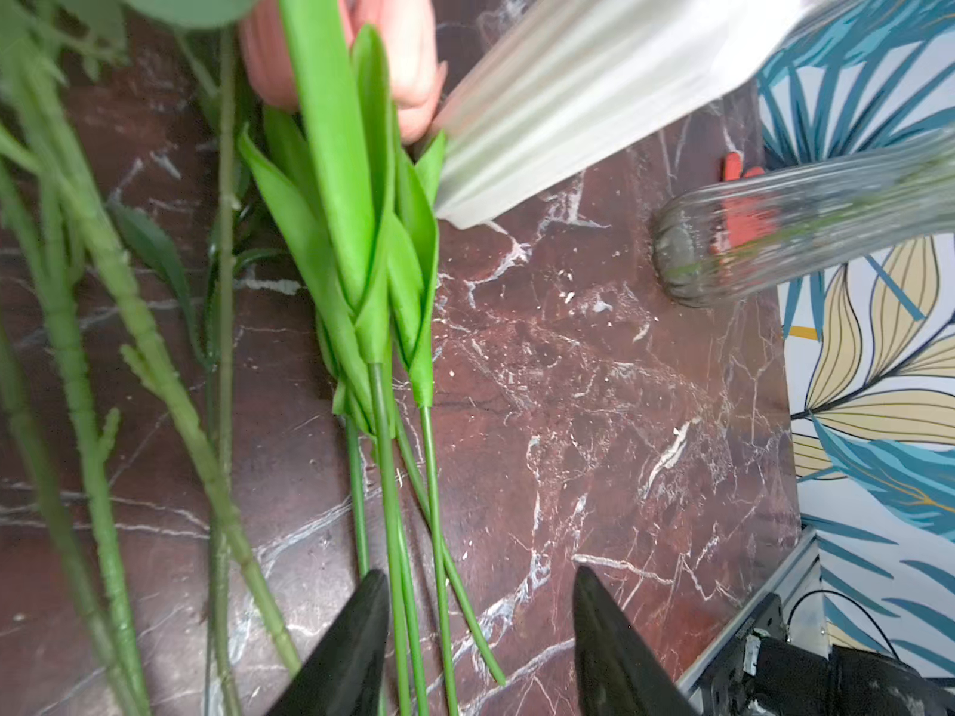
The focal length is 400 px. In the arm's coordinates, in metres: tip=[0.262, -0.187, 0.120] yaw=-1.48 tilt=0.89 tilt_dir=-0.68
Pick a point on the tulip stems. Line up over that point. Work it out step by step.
Tulip stems: at (387, 482)
Going straight down, the gripper lands at: (321, 503)
Gap right in the image ~ 0.009 m
Gap up in the image ~ 0.012 m
Image right, in the arm's axes = (cos(yaw), sin(yaw)) = (cos(-1.48), sin(-1.48)) = (0.091, -0.996)
Image up, in the arm's axes = (-sin(yaw), cos(yaw)) = (0.996, 0.091)
Move = gap right * image right + gap up * image up = 0.009 * (0.091, -0.996) + 0.012 * (0.996, 0.091) = (0.013, -0.008) m
Goal = tip + move = (0.262, -0.187) + (0.013, -0.008) = (0.275, -0.195) m
Length of the move = sqrt(0.013**2 + (-0.008)**2) = 0.015 m
Lined up to begin with (within 0.02 m)? 0.015 < 0.02, so yes
